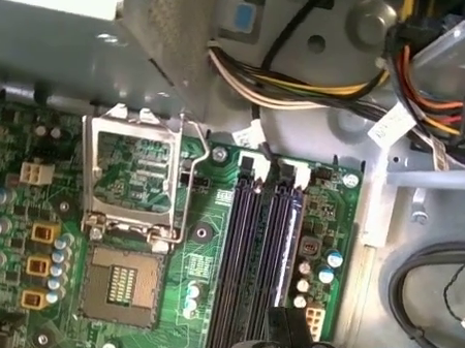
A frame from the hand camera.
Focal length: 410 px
Question: If one arm comes in from the left edge of the photo and another from the right, which arm is farther from the square processor socket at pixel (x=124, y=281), right or left?
Answer: right

Question: If the robot turns its camera a little to the left, does the square processor socket move toward the middle of the view?
Answer: yes

